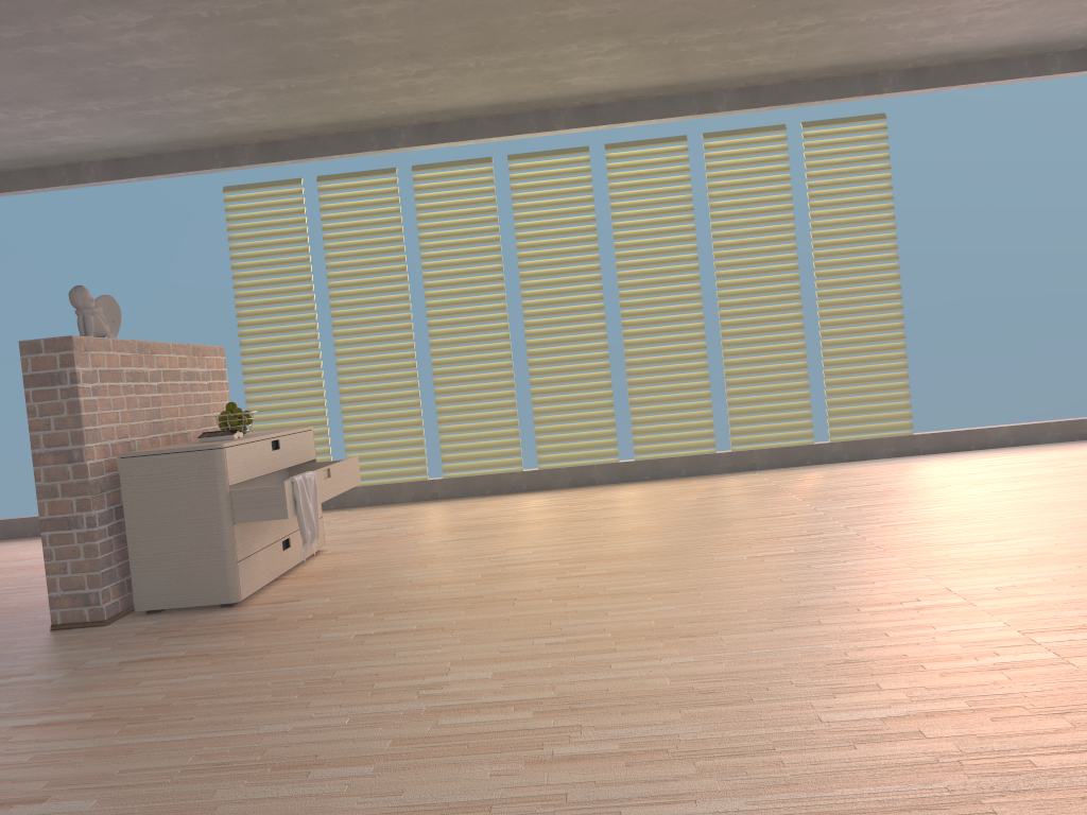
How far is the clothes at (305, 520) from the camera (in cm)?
374.1
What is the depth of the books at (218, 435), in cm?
393.5
